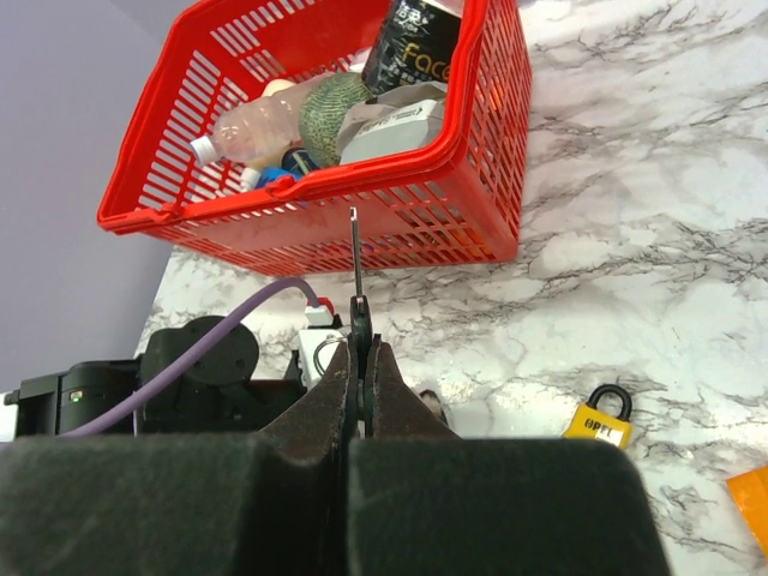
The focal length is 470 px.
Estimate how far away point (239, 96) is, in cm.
67.9
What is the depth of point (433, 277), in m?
0.554
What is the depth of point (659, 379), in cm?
39.8
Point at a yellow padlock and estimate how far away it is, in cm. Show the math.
Position in the image: (591, 423)
Edge pixels: (578, 408), (629, 418)
Size in the image = sqrt((629 - 578)^2 + (418 - 408)^2) = 52 px
True size ≈ 4.1 cm
Depth = focal length * true size / size in the image = 470 * 4.1 / 52 = 37.1 cm
